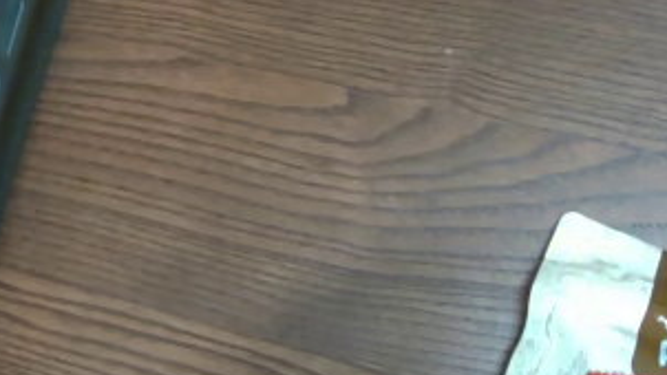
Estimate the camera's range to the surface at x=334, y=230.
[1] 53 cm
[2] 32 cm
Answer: [2] 32 cm
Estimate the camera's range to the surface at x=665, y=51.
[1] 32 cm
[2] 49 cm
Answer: [1] 32 cm
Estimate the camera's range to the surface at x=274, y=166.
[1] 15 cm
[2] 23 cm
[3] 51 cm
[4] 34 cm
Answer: [4] 34 cm
